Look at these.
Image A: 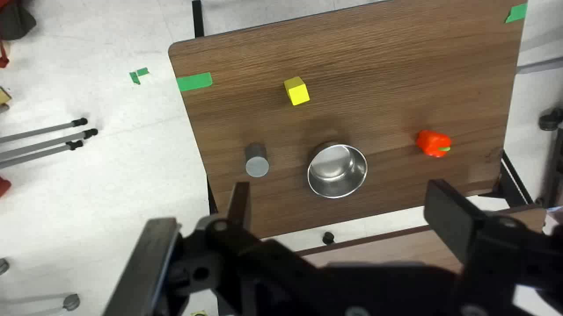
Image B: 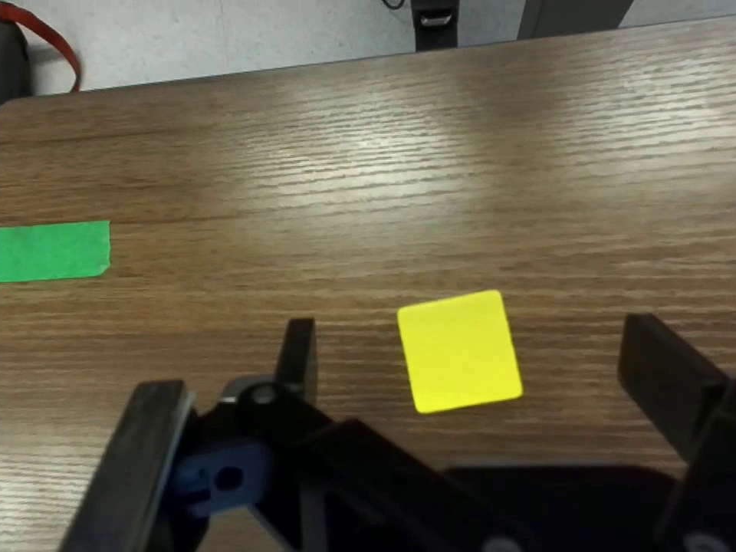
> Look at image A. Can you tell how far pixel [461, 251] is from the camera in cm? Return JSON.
{"answer_cm": 13.0}
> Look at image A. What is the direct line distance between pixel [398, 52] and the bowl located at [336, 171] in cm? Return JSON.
{"answer_cm": 26.7}
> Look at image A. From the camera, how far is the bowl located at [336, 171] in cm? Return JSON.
{"answer_cm": 70.2}
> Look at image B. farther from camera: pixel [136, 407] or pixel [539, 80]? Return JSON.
{"answer": "pixel [539, 80]"}
